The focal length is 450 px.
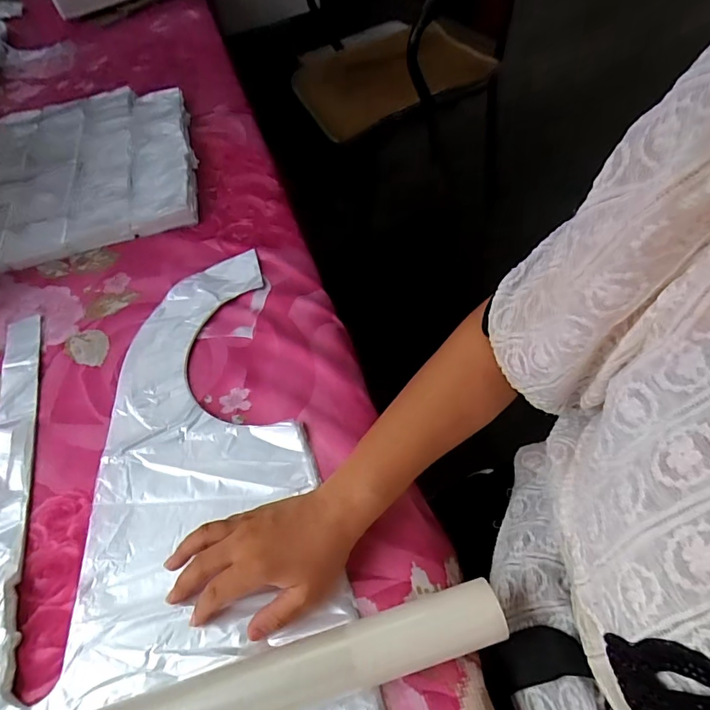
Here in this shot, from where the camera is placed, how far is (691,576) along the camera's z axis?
178 millimetres

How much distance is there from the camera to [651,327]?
8.29 inches

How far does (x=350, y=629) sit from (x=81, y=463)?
299mm

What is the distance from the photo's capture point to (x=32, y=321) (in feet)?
1.74

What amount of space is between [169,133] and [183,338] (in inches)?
15.81

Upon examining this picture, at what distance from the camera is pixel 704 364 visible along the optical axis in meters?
0.18

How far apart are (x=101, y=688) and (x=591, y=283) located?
40.4 centimetres

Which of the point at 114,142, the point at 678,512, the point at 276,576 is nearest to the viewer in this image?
the point at 678,512

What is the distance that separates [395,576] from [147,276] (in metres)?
0.45

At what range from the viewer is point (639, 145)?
0.21 m

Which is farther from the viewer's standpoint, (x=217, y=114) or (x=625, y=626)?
(x=217, y=114)

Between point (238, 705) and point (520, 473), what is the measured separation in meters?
0.29

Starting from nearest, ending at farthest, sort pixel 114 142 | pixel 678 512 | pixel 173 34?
1. pixel 678 512
2. pixel 114 142
3. pixel 173 34

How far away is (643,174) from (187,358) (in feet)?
1.38

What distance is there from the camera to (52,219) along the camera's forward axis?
614 mm

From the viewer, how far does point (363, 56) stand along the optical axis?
52.01 inches

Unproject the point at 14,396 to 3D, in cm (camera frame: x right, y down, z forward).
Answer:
(-36.5, 4.6, 46.0)

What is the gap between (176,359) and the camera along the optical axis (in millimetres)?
481

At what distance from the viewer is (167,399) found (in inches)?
17.67

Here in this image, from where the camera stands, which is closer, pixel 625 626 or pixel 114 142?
pixel 625 626

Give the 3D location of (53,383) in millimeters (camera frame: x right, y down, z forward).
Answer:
(-328, 33, 472)

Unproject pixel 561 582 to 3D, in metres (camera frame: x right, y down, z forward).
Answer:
(0.141, 0.158, 0.308)
